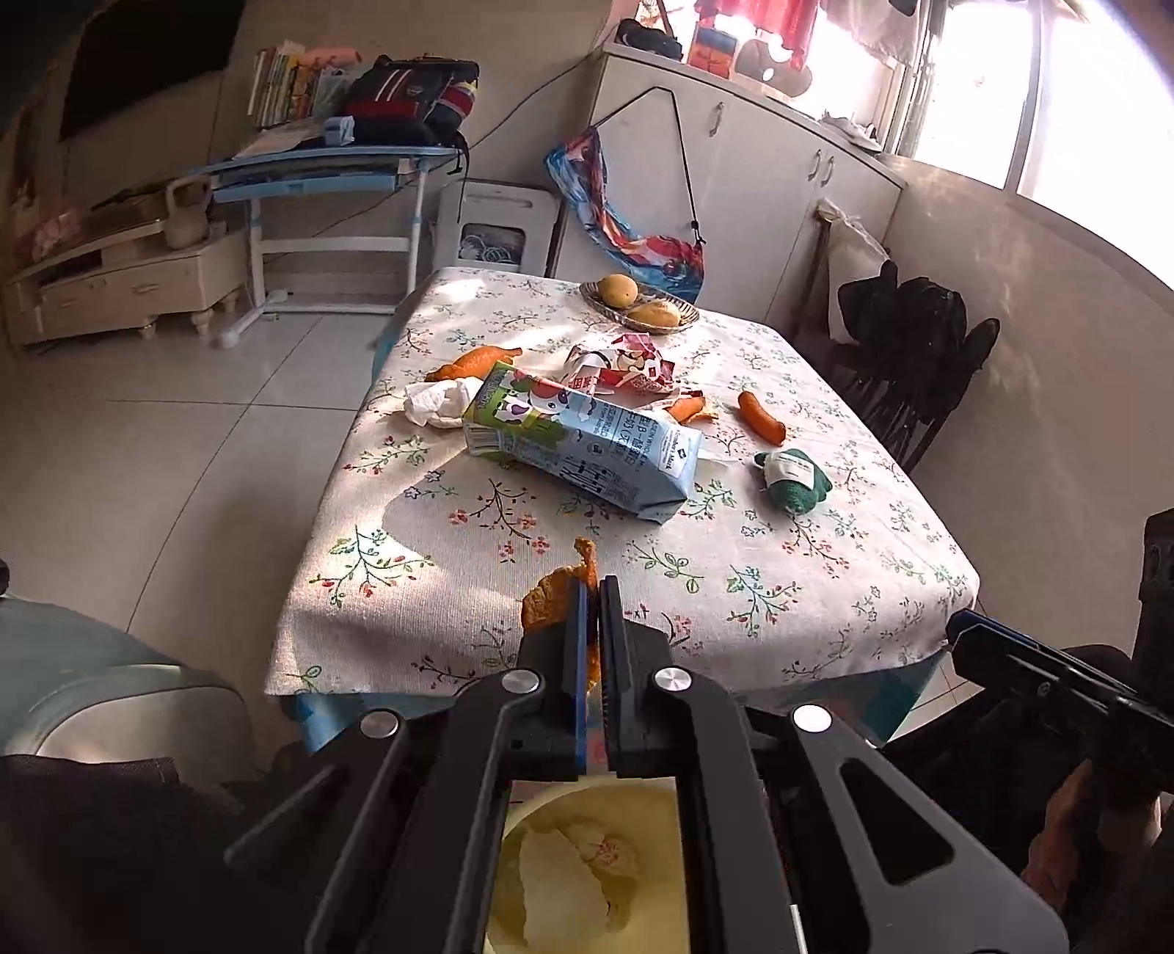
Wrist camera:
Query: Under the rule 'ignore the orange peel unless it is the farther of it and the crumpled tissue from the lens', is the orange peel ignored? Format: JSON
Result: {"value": "yes"}
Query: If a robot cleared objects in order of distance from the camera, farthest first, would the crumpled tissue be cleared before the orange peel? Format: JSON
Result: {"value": "yes"}
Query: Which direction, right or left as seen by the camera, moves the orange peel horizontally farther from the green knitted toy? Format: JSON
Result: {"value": "left"}
